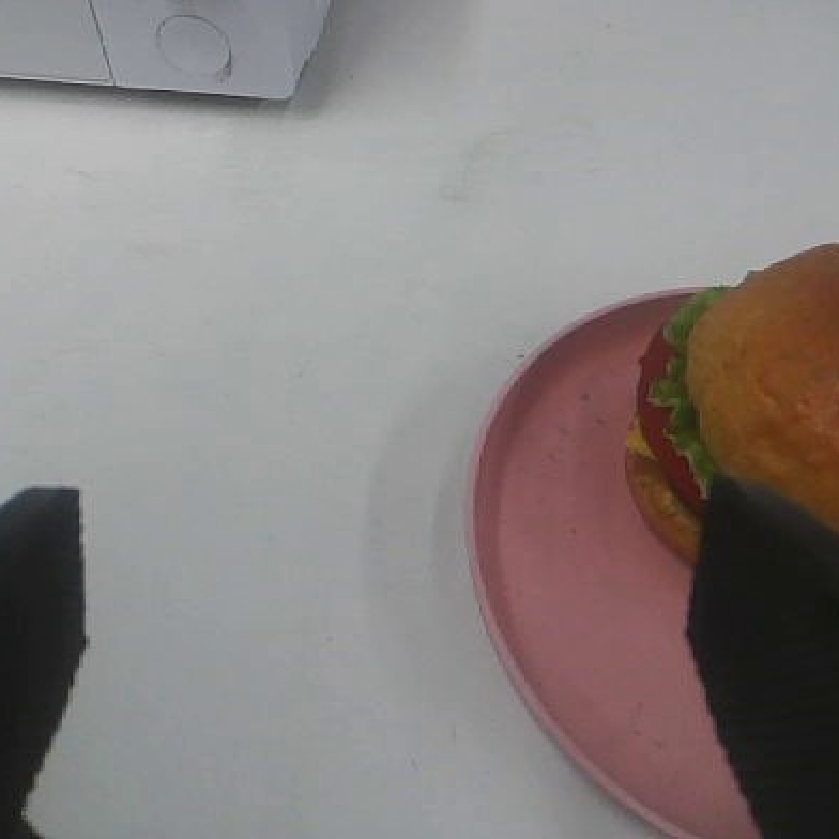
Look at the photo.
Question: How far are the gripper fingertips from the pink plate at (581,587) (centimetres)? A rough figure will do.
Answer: The pink plate at (581,587) lies roughly 27cm from the fingertips.

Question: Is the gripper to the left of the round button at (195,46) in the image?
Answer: no

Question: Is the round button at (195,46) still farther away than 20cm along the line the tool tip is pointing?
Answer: yes

